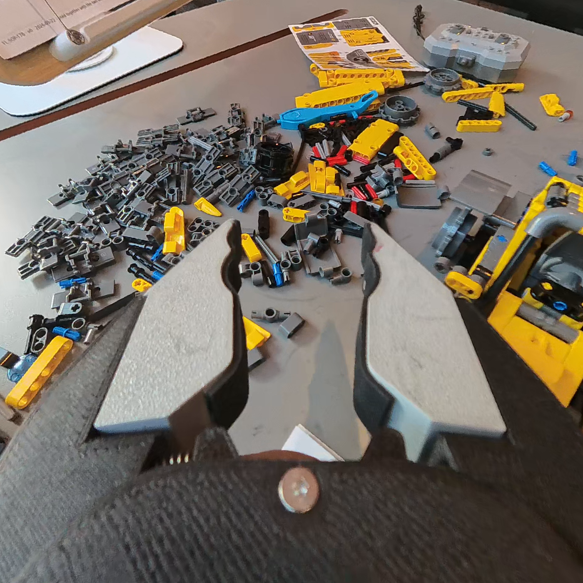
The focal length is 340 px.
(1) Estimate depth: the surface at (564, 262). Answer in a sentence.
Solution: The scene depth at the surface at (564, 262) is 16.0 centimetres.
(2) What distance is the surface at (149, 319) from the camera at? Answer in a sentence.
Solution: The surface at (149, 319) appears at a camera distance of 8.7 centimetres.
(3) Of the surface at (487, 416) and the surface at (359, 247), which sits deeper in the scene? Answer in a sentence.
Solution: Of the surface at (487, 416) and the surface at (359, 247), the one sitting further away is the surface at (359, 247).
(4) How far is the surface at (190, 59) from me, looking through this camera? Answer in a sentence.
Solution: From the lens, the surface at (190, 59) is about 39.9 centimetres away.
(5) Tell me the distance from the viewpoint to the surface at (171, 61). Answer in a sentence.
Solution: The surface at (171, 61) lies at roughly 39.7 centimetres from the camera.
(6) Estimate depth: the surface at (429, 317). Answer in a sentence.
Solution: The distance from the camera to the surface at (429, 317) is 8.5 centimetres.
